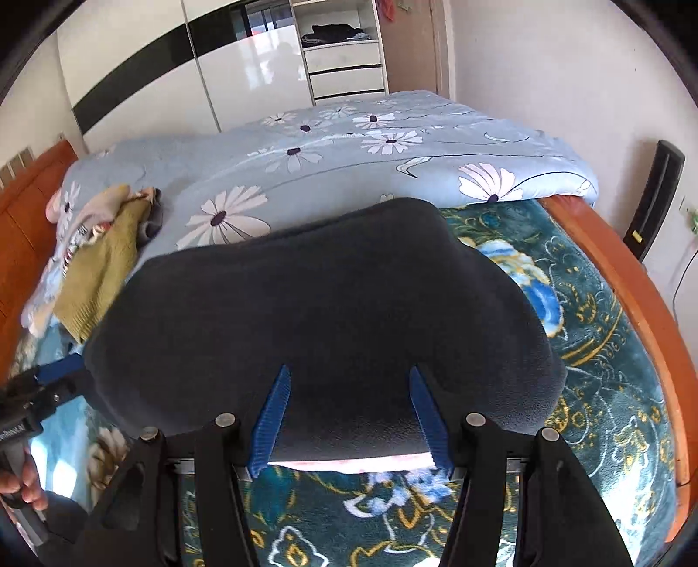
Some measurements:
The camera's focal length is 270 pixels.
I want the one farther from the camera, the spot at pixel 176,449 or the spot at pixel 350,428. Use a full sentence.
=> In terms of distance to the camera, between the spot at pixel 176,449 and the spot at pixel 350,428 the larger belongs to the spot at pixel 350,428.
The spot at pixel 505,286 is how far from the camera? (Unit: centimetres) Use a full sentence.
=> The spot at pixel 505,286 lies at roughly 17.2 cm from the camera.
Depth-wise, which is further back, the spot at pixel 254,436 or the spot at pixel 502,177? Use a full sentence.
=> When the spot at pixel 254,436 and the spot at pixel 502,177 are compared by camera distance, the farther is the spot at pixel 502,177.
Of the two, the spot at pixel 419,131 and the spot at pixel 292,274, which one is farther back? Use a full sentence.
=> Of the spot at pixel 419,131 and the spot at pixel 292,274, the more distant from the viewpoint is the spot at pixel 419,131.
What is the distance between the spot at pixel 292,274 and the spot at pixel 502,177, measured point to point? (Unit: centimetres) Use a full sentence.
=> The actual distance between the spot at pixel 292,274 and the spot at pixel 502,177 is close to 37.4 cm.
